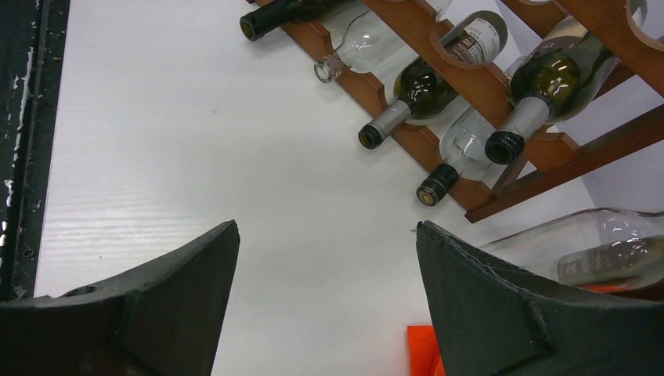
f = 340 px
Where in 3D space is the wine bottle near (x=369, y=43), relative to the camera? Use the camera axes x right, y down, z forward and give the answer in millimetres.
(50, -184, 427)
